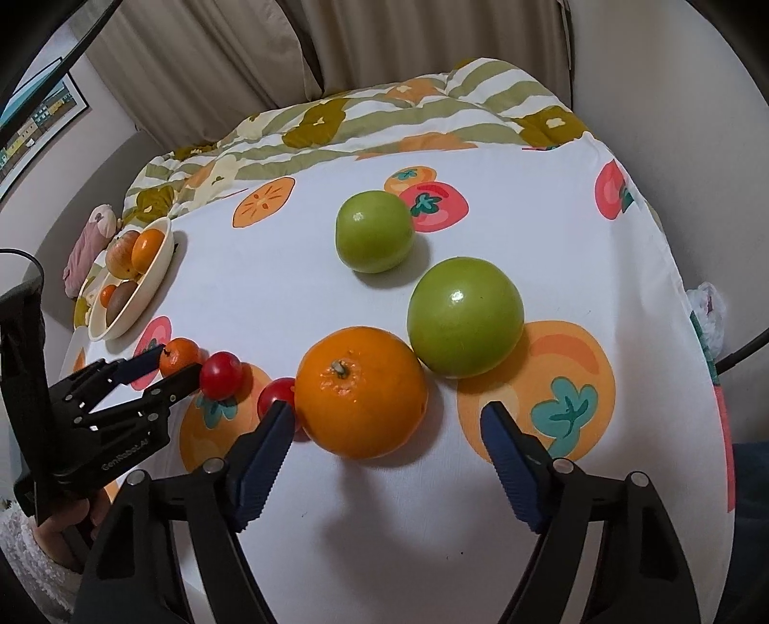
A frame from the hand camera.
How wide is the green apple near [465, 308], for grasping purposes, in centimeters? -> Looks like 5.2 cm.
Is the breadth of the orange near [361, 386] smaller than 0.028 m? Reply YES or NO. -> NO.
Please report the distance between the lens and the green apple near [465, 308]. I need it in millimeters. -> It's about 115 mm away.
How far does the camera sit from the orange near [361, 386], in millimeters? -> It's 110 mm away.
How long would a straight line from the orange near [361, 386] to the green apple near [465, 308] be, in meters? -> Roughly 0.051 m.
